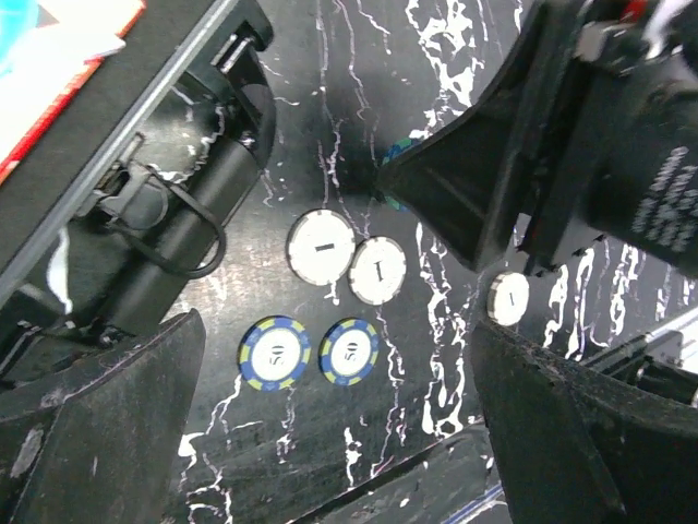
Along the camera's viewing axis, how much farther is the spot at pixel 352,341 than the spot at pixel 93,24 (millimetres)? ~148 millimetres.
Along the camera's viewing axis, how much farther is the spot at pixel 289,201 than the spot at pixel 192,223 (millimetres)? ~50 millimetres.
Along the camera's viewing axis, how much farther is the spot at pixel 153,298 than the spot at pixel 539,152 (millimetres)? ~26 millimetres.
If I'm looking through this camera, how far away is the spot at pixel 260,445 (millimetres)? ~251 millimetres.
